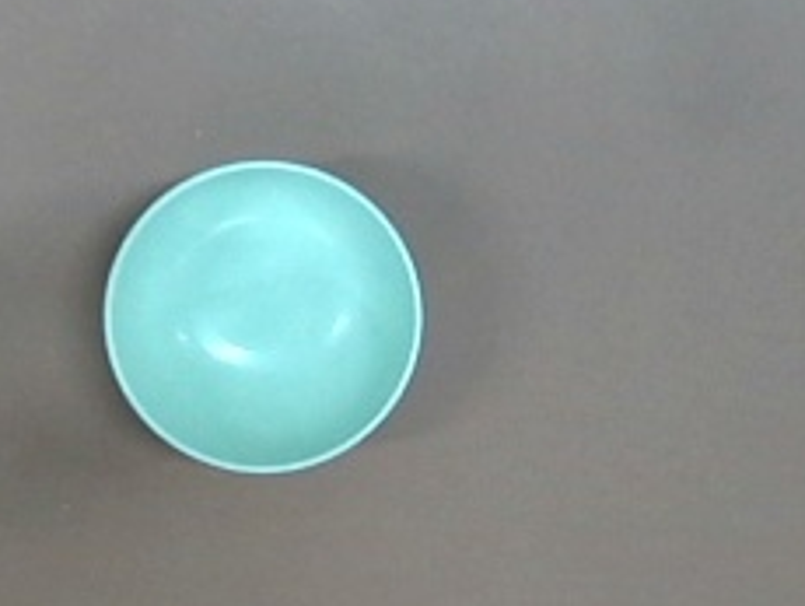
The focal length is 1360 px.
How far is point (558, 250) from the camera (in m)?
0.611
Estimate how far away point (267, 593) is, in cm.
63.1
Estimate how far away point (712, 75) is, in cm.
60.1
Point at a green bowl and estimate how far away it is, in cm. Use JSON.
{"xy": [264, 303], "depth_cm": 60.8}
